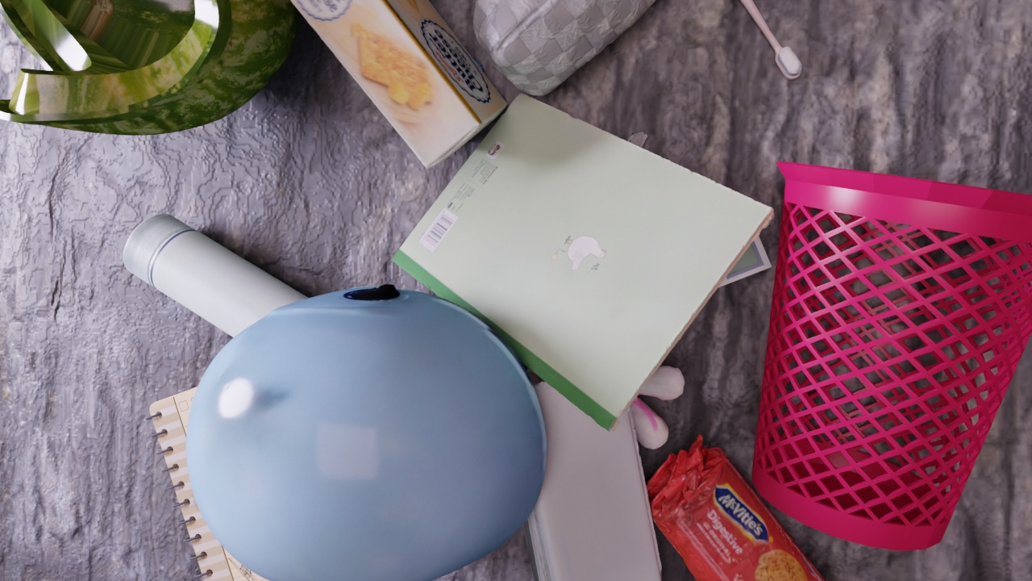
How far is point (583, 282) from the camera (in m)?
0.55
